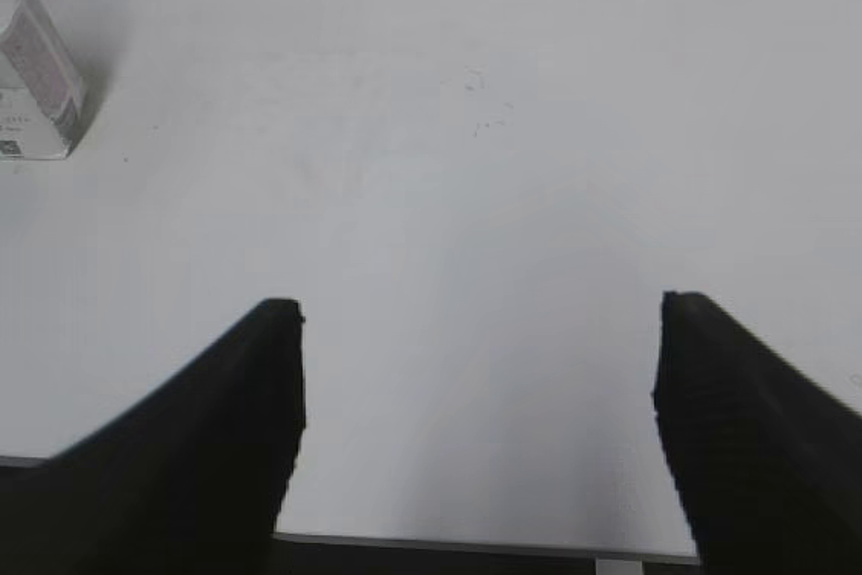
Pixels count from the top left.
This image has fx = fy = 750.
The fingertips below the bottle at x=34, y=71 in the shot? Yes.
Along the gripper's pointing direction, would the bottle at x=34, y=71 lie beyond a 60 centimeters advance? No.
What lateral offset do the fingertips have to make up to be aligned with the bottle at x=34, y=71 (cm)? Left 22.9 centimeters.
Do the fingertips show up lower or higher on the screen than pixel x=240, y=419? Higher.
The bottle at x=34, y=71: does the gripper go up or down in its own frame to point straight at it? Down.
